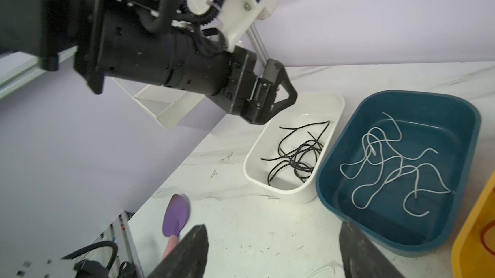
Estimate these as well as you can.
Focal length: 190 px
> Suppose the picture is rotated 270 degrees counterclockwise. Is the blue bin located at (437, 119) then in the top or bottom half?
bottom
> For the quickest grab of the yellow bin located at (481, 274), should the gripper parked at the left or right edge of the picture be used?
right
